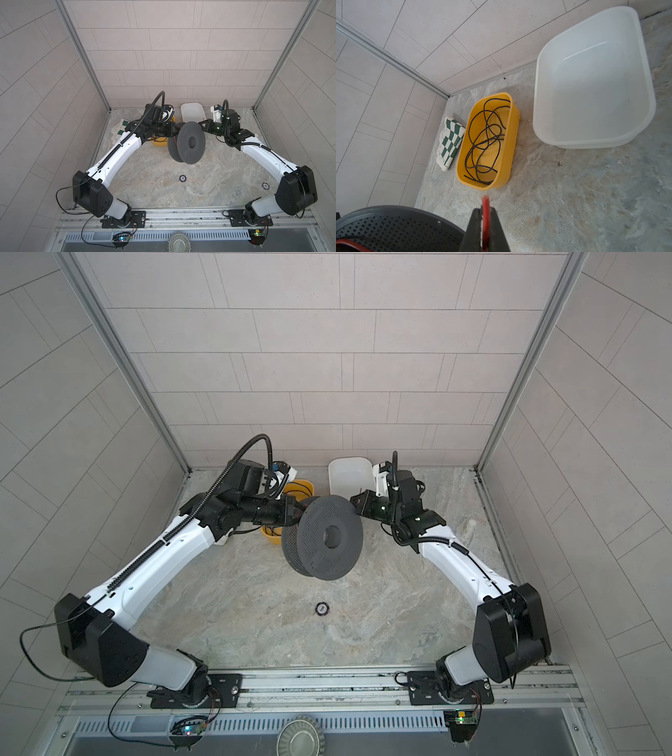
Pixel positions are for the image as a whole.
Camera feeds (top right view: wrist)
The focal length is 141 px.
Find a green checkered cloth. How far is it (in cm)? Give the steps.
Location: (451, 142)
Edge pixels: (443, 170), (455, 120)
Apparent span = √((455 − 443)² + (170 − 120)²) = 51 px
True span ≈ 19.3 cm
Distance = focal length × true span ÷ apparent span = 141 × 19.3 ÷ 51 = 53.4 cm
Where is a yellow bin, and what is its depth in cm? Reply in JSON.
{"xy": [513, 140], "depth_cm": 35.8}
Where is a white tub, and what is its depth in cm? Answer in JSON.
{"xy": [648, 102], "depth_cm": 18.8}
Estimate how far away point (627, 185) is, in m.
0.218
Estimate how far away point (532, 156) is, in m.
0.338
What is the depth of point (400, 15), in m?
0.432
